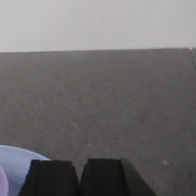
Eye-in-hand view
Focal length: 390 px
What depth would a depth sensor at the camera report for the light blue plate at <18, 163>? 35.7 cm
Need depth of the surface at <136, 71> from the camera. 56.2 cm
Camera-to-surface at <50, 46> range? 65.7 cm
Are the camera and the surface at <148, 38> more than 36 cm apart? Yes
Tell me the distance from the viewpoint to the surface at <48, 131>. 44.2 cm
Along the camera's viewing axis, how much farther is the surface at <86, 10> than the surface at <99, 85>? 8.9 cm
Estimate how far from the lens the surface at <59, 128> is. 44.5 cm
